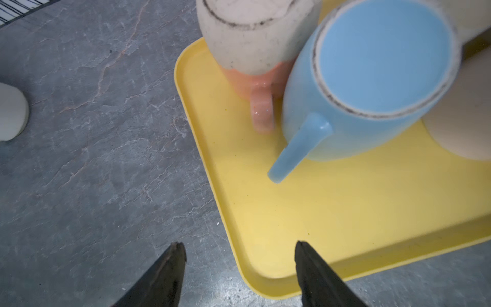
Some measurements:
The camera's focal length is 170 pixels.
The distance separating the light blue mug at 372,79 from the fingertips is 101 millimetres.
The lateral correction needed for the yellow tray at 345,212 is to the right.
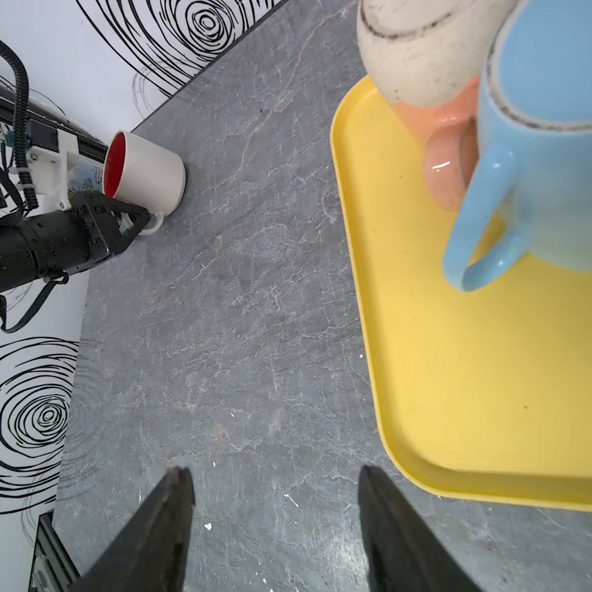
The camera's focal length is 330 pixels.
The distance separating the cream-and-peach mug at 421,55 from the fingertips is 164 millimetres.
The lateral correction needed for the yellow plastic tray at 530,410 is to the right.
